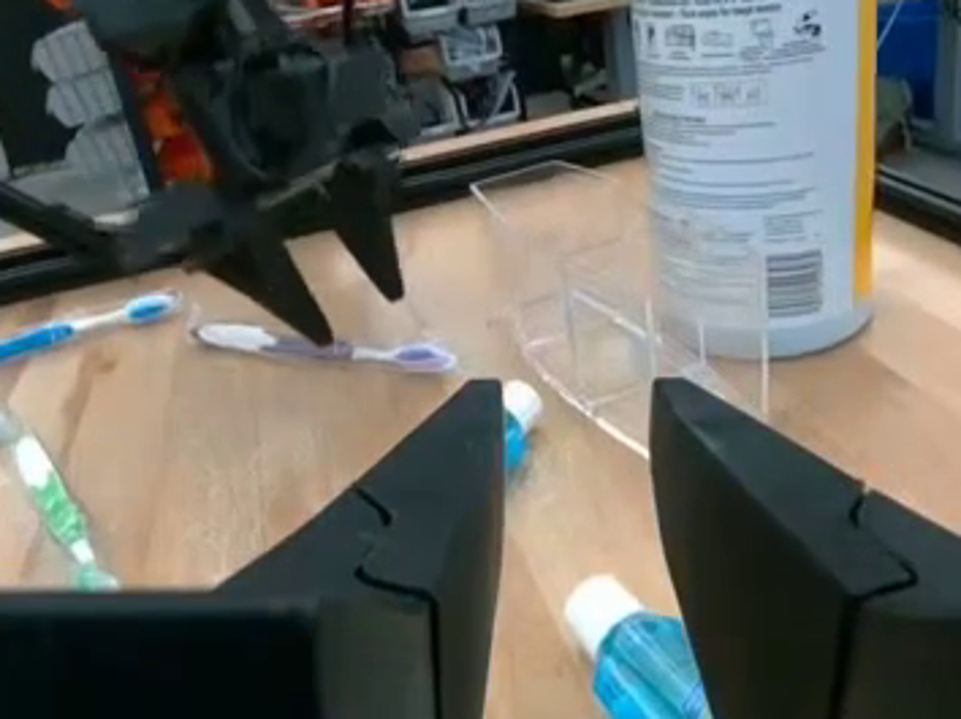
In the image, the sideways direction away from the white cap at <598, 606> for the gripper is left.
best vertical move in the frame to get closer to the white cap at <598, 606>: down
